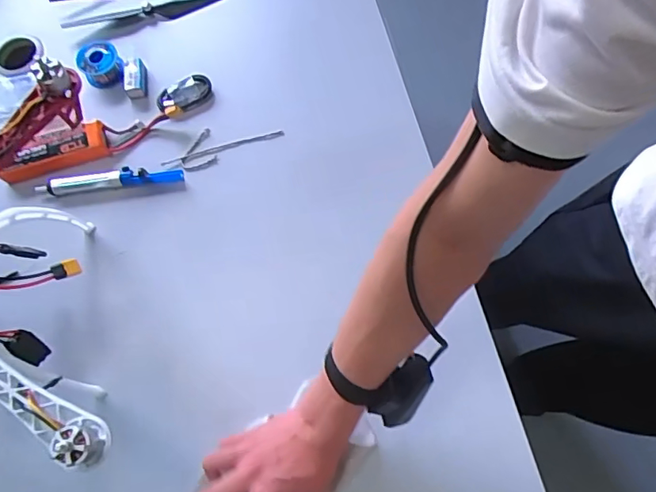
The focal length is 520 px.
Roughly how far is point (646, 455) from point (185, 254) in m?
0.996

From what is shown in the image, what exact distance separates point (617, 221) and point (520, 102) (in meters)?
0.330

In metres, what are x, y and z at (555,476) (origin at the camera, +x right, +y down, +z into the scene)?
(0.474, 0.479, 1.081)

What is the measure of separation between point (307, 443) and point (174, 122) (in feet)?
1.426

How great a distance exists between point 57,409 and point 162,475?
201mm

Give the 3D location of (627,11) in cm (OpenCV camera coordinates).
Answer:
(11.1, -8.7, 19.3)

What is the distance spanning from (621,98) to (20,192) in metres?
0.657

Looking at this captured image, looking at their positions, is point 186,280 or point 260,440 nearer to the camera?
point 260,440

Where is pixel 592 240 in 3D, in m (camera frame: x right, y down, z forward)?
(0.273, -0.006, 0.537)

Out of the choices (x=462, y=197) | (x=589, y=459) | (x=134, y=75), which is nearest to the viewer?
(x=462, y=197)

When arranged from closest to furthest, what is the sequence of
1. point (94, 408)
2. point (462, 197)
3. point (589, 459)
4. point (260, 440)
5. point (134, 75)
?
point (462, 197), point (260, 440), point (94, 408), point (134, 75), point (589, 459)

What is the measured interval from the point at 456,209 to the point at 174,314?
432 millimetres

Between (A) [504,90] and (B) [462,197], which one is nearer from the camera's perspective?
(A) [504,90]

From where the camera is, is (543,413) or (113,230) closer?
(113,230)

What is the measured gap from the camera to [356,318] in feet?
1.314

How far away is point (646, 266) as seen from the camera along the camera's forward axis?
0.491 m

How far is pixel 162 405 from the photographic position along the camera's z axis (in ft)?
1.943

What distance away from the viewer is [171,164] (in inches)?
26.10

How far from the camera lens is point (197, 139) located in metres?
0.672

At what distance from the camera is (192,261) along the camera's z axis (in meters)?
0.646

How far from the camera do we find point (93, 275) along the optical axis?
0.611m

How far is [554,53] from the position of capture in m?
0.229

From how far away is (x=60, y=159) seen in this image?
2.114 ft
